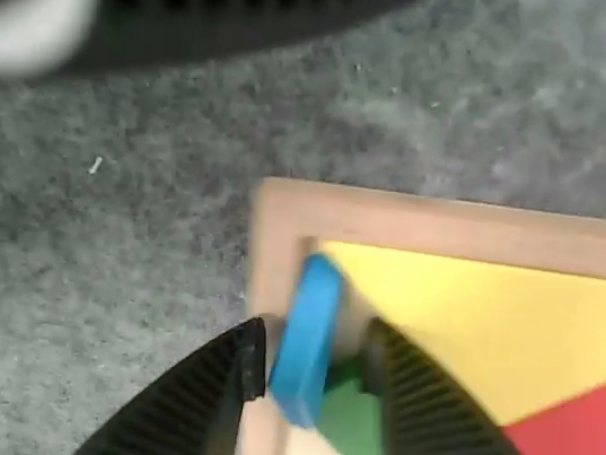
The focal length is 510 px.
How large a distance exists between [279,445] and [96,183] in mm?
92

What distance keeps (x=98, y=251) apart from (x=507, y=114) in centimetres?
9.7

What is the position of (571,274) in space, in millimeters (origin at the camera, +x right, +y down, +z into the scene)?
(58, 10, 114)

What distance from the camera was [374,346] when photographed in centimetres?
11.4

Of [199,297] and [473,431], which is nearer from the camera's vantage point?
[473,431]

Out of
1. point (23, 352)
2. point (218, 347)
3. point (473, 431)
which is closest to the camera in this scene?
point (473, 431)

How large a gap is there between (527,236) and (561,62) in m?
0.04

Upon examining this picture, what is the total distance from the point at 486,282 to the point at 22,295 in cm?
11.4

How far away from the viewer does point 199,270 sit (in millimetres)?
124

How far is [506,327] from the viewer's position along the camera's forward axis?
0.398ft

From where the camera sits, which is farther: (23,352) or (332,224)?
(23,352)

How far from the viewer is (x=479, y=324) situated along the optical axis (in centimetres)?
12.2

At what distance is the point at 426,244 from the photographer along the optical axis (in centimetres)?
11.4

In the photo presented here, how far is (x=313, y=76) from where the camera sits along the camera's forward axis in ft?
0.34

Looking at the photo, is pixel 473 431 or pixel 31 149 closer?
pixel 473 431

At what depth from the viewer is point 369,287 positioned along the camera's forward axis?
12.0 centimetres

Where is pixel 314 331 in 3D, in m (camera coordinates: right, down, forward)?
(0.003, 0.024, 0.119)

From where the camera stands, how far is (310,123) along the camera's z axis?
10.7 cm

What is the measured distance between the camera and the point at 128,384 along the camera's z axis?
0.14 metres

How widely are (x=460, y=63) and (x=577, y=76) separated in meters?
0.02

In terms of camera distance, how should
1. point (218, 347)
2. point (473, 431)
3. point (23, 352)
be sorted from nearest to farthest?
point (473, 431) → point (218, 347) → point (23, 352)

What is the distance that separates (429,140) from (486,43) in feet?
0.07

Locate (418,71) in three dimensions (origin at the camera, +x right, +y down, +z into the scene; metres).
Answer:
(0.023, -0.031, 0.103)
